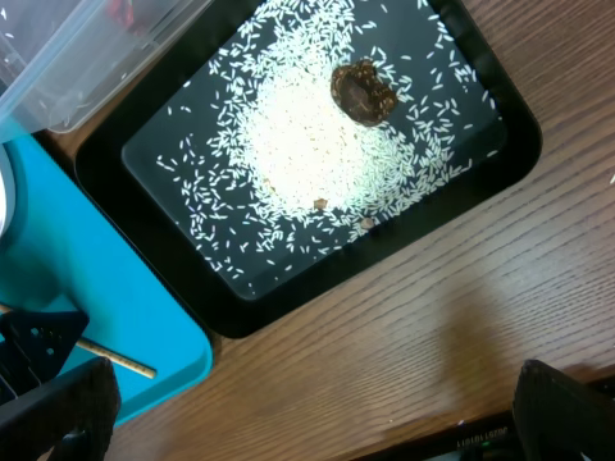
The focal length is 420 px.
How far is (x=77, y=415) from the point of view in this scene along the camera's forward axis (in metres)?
0.081

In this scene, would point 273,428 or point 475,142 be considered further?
point 273,428

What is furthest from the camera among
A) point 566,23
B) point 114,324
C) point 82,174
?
point 114,324

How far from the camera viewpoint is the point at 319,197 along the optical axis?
1.008ft

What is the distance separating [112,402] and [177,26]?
258 millimetres

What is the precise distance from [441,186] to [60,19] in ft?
0.960

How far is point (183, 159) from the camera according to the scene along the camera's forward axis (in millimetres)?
321

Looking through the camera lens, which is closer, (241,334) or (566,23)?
(566,23)

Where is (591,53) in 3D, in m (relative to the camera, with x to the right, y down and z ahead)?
(0.164, -0.103, 0.235)

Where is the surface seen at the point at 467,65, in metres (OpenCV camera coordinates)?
(0.098, -0.101, 0.251)

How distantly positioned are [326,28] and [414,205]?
0.131 m

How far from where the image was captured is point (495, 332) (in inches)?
12.64

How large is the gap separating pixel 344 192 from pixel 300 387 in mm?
200

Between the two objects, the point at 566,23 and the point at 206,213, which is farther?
the point at 206,213

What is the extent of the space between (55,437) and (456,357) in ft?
1.050

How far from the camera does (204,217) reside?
33.8 cm

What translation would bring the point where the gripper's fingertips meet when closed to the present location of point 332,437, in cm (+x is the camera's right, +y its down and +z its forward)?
(2.3, 16.9, 31.4)

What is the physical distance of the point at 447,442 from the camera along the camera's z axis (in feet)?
1.086

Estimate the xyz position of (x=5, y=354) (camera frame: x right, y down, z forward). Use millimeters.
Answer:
(-233, 96, 323)

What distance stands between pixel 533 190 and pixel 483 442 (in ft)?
0.652

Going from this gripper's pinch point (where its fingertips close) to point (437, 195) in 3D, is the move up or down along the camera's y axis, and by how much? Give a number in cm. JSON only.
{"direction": "up", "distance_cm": 5.9}

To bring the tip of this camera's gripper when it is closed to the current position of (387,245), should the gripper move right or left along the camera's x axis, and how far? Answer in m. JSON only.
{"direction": "right", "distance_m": 0.055}

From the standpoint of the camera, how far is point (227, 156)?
31.2cm

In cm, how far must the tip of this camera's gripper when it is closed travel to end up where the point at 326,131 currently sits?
21.7

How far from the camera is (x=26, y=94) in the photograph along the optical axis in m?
0.221

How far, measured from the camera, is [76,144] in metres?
0.339

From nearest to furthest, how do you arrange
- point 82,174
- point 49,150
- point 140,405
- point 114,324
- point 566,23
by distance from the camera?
1. point 566,23
2. point 82,174
3. point 49,150
4. point 114,324
5. point 140,405
